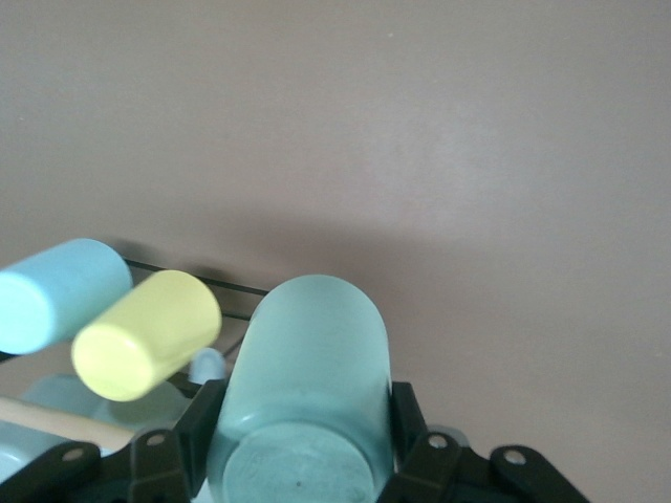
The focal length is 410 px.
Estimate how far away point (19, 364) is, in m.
0.456
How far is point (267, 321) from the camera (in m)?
0.163
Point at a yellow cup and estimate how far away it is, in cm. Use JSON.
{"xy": [148, 335], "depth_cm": 26.3}
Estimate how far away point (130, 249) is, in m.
0.420
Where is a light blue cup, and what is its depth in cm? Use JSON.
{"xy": [301, 435], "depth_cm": 11.5}
